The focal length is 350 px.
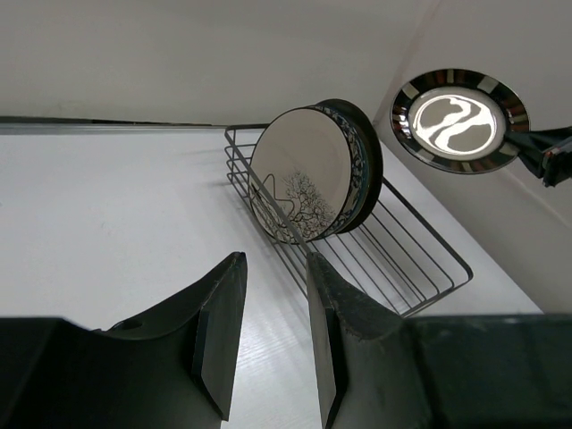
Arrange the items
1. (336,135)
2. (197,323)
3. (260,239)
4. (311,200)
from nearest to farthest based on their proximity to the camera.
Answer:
(197,323) < (336,135) < (311,200) < (260,239)

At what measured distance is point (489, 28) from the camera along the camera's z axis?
0.746 metres

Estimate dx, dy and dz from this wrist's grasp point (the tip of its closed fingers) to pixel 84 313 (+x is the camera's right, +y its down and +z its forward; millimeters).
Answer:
(-233, 93, 256)

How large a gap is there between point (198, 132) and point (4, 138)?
0.322 meters

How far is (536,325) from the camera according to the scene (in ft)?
0.110

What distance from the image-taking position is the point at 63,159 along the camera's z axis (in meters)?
0.555

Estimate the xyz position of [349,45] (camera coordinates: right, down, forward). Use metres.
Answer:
(0.140, -0.404, 0.805)

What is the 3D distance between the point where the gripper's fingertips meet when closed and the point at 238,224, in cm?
44.4

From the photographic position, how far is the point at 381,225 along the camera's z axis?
71.8cm

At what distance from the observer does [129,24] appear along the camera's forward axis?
1.859ft

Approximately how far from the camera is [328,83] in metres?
0.859

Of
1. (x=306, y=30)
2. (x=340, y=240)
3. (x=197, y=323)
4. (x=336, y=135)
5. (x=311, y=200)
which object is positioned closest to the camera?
(x=197, y=323)

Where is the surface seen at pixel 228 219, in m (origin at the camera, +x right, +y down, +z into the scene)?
(-0.101, 0.000, 0.587)

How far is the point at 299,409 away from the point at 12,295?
0.355 meters

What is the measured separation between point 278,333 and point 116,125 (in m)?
0.496

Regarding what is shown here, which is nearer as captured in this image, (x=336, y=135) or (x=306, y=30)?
(x=336, y=135)

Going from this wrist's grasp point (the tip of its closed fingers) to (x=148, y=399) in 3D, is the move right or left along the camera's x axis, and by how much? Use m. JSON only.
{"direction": "left", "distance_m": 0.017}

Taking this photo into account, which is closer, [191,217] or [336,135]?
[336,135]

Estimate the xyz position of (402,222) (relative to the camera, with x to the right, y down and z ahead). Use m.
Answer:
(0.244, 0.007, 0.748)

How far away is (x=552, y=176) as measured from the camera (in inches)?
20.07

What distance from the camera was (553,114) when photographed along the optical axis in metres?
0.680

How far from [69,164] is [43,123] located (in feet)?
0.407

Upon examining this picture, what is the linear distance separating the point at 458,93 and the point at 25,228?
68.8cm

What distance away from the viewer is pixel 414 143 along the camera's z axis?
1.837 ft

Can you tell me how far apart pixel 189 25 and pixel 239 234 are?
38.1 cm

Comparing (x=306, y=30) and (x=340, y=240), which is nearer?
(x=340, y=240)

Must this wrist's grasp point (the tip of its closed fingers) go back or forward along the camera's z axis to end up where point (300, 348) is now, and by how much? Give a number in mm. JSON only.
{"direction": "forward", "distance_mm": 322}
